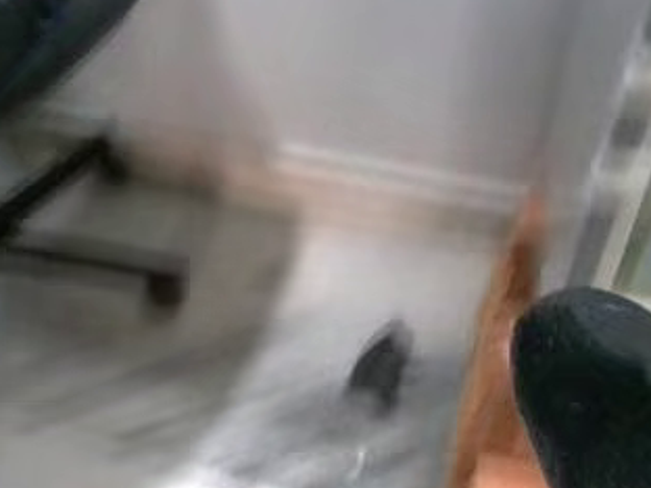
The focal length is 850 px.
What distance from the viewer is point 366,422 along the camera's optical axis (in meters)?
0.979

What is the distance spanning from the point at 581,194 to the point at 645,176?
6.5cm

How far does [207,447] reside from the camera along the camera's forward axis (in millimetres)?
942

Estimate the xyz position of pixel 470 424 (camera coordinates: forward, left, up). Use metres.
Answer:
(0.878, -0.143, -0.182)

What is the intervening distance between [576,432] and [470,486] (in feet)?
2.675

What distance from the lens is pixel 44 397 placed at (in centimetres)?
97.6

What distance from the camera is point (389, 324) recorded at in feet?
3.580

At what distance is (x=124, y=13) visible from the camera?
0.864 metres

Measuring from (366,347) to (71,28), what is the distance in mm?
521

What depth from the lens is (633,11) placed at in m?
0.597

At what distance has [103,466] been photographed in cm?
91.3

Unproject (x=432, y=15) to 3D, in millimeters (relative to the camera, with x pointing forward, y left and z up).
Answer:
(1041, -122, 267)

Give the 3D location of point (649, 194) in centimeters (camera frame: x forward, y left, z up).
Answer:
(72.0, -25.3, 3.8)

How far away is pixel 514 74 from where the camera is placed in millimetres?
1059

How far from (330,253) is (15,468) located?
1.677 feet

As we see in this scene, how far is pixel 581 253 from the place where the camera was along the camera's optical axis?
2.208 ft
